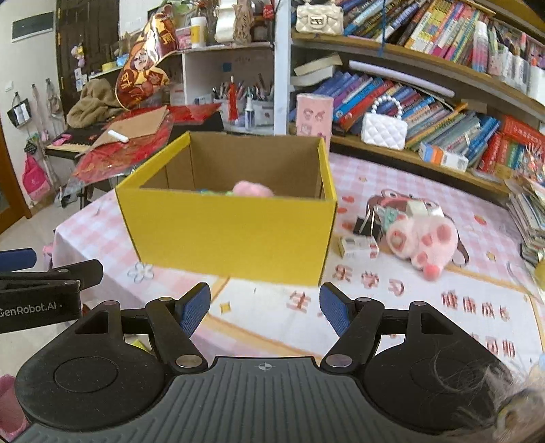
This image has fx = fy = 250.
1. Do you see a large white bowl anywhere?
nope
2. Where in the image do you see a little white carton, and how far from the camera (in centimetres)?
column 358, row 246, 33.1 centimetres
3. Can you tell how far the bookshelves near column 426, row 102 is from the camera?
~52.8 centimetres
